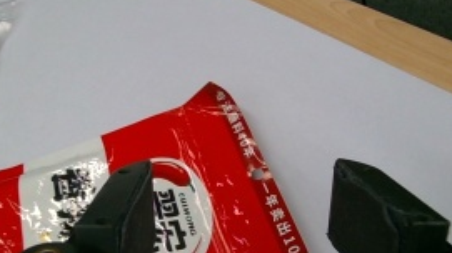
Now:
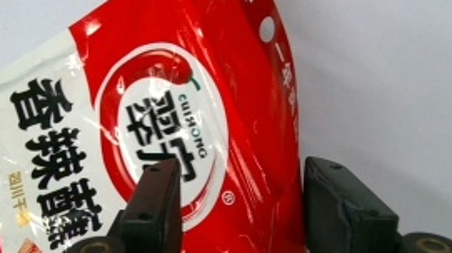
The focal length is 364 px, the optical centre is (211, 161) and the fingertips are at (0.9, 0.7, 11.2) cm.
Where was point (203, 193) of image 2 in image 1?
out of view
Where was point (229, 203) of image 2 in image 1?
out of view
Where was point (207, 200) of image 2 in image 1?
out of view
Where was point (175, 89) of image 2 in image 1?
[177, 188]
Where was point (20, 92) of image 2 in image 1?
[60, 175]
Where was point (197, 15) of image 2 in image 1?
[197, 145]
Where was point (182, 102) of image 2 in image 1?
[181, 197]
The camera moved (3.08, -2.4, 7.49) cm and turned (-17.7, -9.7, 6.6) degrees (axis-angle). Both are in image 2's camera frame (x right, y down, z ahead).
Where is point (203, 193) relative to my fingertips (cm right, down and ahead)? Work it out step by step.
In image 1: out of view, so can't triangulate
Estimated depth ≈ 14.3 cm
Right of the camera = (x - centre x) * depth / focal length = (203 - 211) * 14.3 / 364 = -0.3 cm
Down from the camera = (y - centre y) * depth / focal length = (193 - 161) * 14.3 / 364 = 1.3 cm
From the fingertips = (right, down, depth) - fingertips = (-0.3, 1.3, 14.3) - (0.9, 0.7, 11.2) = (-1.2, 0.6, 3.1) cm
Between the fingers? no
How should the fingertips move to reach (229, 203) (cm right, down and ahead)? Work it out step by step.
In image 1: out of view, so can't triangulate
Estimated depth ≈ 13.8 cm
Right of the camera = (x - centre x) * depth / focal length = (229 - 211) * 13.8 / 364 = 0.7 cm
Down from the camera = (y - centre y) * depth / focal length = (203 - 161) * 13.8 / 364 = 1.6 cm
From the fingertips = (right, down, depth) - fingertips = (0.7, 1.6, 13.8) - (0.9, 0.7, 11.2) = (-0.2, 0.9, 2.6) cm
Between the fingers? no
